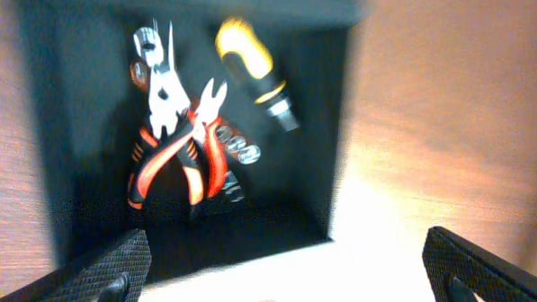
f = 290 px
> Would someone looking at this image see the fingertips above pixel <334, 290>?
yes
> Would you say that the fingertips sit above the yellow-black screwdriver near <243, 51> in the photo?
no
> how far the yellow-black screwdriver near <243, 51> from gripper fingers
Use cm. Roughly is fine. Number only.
17
